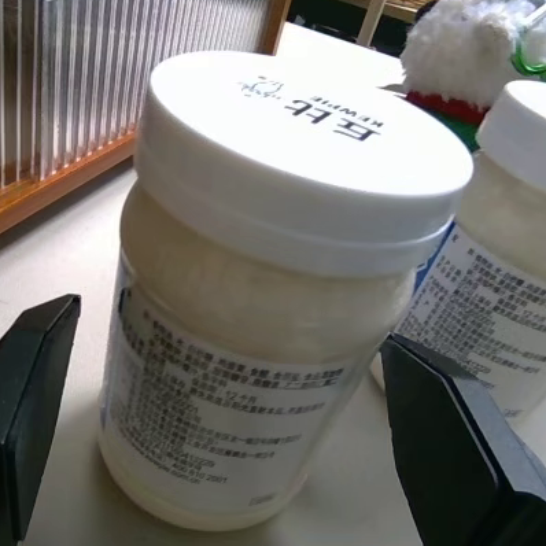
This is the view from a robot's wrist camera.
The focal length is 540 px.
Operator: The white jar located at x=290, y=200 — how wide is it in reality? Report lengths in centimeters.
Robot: 4.5
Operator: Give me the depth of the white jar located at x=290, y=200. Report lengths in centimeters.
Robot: 7.0
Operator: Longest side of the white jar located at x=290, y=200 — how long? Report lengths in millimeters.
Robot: 95
